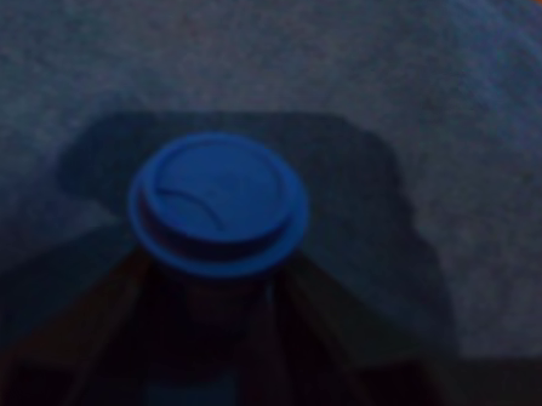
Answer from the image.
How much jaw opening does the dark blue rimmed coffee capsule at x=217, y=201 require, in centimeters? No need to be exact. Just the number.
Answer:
3
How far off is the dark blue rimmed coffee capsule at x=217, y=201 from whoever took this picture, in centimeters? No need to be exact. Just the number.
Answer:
10
